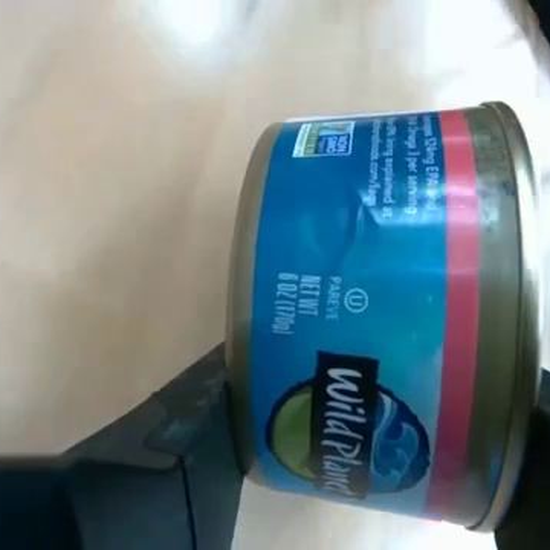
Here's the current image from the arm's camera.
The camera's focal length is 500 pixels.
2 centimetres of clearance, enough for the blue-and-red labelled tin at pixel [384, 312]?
no

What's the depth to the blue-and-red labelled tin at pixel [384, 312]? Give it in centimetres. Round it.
8 centimetres

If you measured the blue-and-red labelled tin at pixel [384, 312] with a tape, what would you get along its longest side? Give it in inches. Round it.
3 inches

